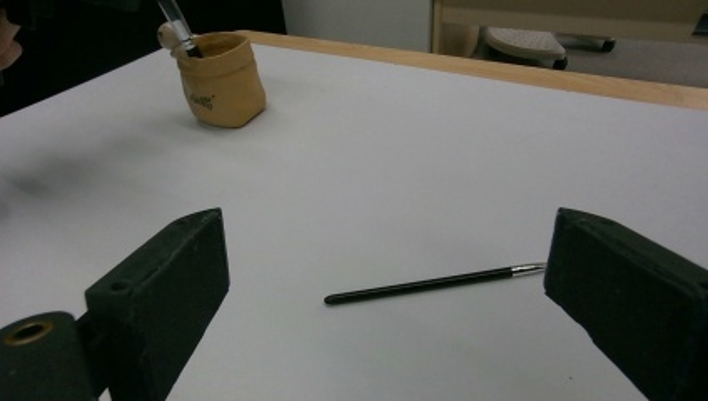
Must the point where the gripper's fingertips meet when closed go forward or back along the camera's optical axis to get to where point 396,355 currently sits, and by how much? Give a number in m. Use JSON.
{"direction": "forward", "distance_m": 0.079}

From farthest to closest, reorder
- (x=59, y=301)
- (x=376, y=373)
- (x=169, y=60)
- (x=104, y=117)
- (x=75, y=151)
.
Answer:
(x=169, y=60)
(x=104, y=117)
(x=75, y=151)
(x=59, y=301)
(x=376, y=373)

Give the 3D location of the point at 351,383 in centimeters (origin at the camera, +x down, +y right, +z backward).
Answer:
(9.3, -0.1, -18.3)

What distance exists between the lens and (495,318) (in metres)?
0.20

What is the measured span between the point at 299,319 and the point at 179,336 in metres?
0.15

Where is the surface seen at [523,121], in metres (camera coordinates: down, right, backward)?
(-0.075, 0.161, -0.342)

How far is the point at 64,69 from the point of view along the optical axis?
3.234ft

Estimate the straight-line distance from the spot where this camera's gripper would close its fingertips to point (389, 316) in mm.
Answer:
114

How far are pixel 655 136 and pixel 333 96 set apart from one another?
0.31 m

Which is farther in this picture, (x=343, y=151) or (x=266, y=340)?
(x=343, y=151)

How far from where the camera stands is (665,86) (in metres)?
0.40

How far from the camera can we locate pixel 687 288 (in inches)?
2.49

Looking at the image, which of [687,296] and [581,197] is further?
[581,197]

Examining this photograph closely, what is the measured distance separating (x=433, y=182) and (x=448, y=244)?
0.07 meters

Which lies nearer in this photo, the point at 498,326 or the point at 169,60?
the point at 498,326

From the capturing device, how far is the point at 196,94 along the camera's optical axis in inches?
14.31

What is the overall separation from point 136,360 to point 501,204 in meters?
0.25

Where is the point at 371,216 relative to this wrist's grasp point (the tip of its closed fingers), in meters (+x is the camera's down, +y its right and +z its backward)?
(0.005, 0.005, -0.157)

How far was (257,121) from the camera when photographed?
1.287ft

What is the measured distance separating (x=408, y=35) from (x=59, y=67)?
3.909ft

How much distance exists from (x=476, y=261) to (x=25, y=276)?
0.31 m

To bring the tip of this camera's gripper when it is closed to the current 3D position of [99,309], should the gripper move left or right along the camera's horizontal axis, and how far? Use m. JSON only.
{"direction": "left", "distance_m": 0.049}

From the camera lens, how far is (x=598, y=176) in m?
0.28

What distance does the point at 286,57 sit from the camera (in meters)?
0.52

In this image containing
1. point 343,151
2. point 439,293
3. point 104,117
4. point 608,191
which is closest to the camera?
point 439,293

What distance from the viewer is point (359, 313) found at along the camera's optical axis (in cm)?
21.2

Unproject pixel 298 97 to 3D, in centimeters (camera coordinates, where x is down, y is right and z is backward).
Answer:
(-12.0, -6.4, -42.3)
